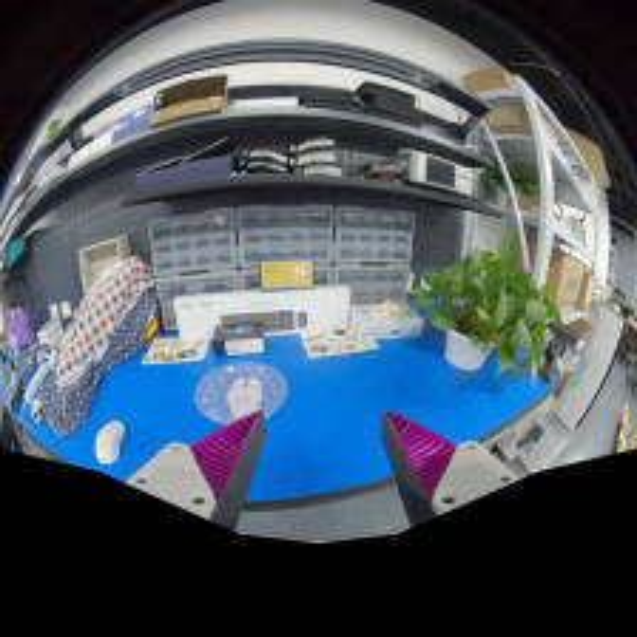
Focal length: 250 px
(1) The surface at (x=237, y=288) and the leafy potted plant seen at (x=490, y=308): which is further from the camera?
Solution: surface at (x=237, y=288)
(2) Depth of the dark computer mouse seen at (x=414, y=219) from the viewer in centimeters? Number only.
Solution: not in the image
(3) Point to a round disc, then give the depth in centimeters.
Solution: (x=240, y=391), 52.0 centimeters
